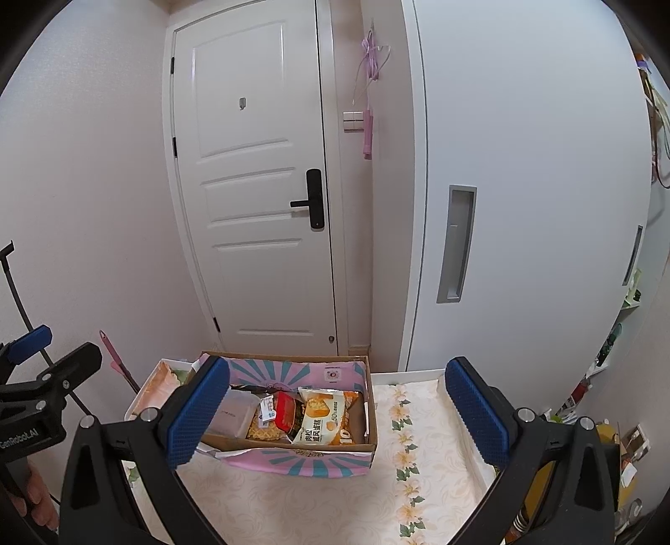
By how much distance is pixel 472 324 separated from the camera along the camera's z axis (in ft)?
1.444

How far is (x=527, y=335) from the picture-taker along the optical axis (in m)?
0.458

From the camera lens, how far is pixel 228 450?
296mm

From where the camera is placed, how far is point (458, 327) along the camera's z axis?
445 millimetres

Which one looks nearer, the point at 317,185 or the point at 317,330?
the point at 317,185

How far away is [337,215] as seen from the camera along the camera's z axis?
113.6 centimetres

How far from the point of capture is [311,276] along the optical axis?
50.99 inches

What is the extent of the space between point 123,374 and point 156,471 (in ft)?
2.636

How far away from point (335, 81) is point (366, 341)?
138.7cm

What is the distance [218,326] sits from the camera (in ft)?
4.920

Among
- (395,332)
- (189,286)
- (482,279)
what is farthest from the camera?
(189,286)

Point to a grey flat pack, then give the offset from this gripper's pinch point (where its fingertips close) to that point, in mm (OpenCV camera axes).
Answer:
[230,413], offset (-178, 176, 238)

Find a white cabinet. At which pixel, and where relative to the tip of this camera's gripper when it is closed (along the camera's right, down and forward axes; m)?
[524, 210], offset (0.311, -0.163, 0.198)

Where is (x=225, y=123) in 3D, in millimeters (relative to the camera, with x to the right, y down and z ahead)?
(-504, -749, 927)

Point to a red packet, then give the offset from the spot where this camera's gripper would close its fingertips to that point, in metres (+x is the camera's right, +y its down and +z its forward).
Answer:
(286, 409), offset (-0.081, 0.163, 0.250)

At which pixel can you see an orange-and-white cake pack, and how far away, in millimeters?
(320, 417), 364 millimeters

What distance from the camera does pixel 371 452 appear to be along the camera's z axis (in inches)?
10.94

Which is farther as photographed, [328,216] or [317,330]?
[317,330]

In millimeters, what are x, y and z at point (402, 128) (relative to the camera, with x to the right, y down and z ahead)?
(105, -249, 339)

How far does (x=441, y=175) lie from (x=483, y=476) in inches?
17.61

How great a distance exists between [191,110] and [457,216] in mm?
1268
